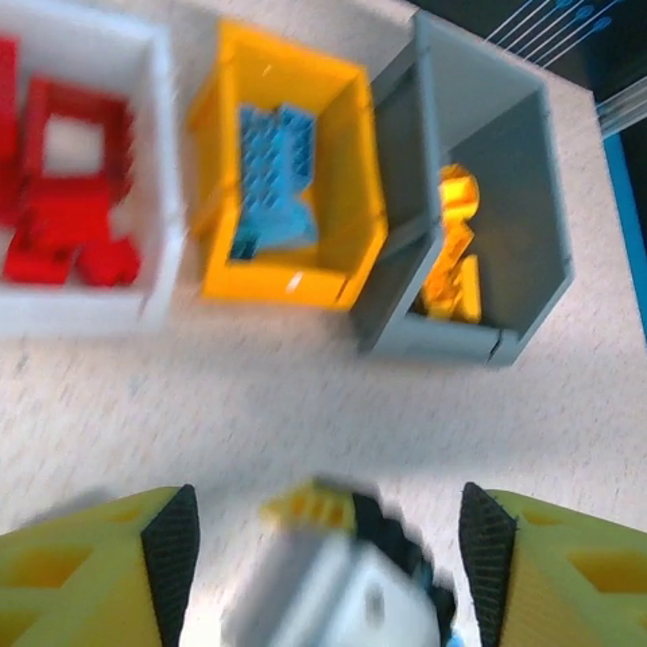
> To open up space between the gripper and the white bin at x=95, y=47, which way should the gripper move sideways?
Right
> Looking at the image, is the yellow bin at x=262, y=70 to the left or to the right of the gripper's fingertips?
Left
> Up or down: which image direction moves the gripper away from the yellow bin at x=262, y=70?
Down
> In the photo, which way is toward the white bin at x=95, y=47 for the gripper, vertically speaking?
Up
